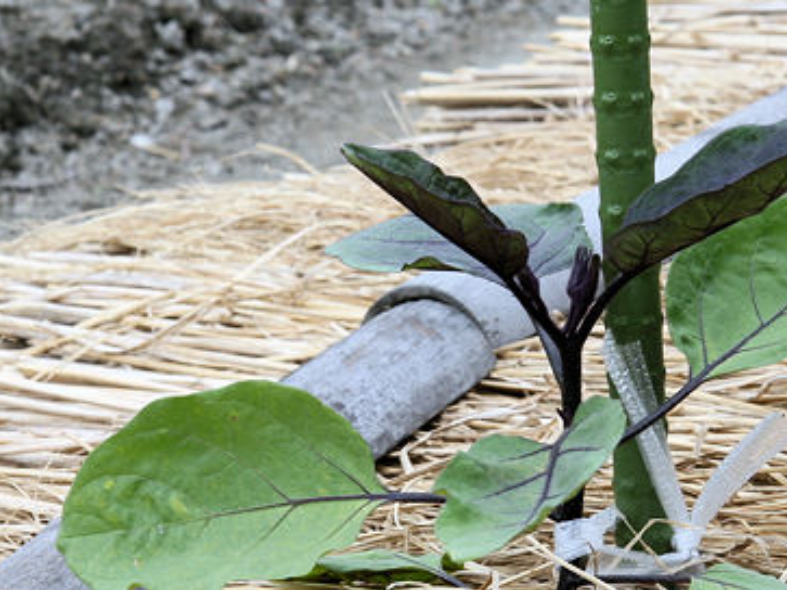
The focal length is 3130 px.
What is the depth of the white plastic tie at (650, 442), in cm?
88.7
